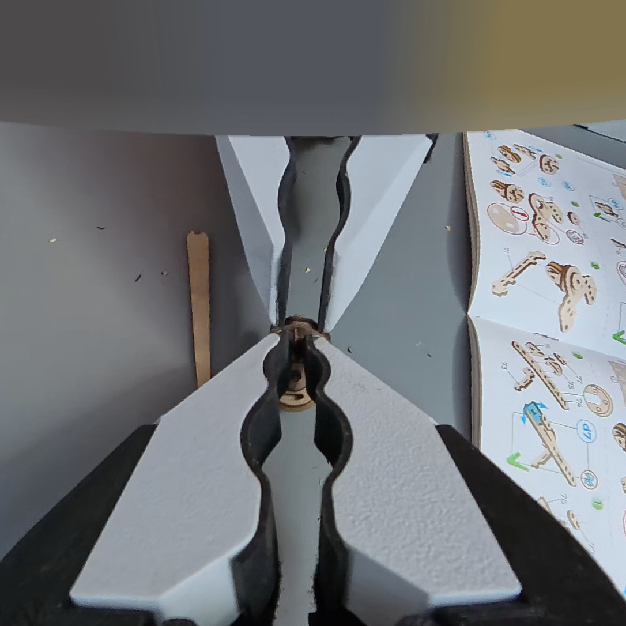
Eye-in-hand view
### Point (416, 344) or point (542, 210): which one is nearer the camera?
Point (416, 344).

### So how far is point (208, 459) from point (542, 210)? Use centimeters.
~24.2 centimeters.

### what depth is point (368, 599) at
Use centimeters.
~6.5 centimeters.

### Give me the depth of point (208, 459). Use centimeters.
~8.4 centimeters.

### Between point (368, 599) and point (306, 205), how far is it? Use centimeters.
~18.7 centimeters.

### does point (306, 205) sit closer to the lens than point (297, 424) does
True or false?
False.

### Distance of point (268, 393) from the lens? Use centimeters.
~10.3 centimeters.

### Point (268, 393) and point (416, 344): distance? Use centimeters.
~11.4 centimeters.

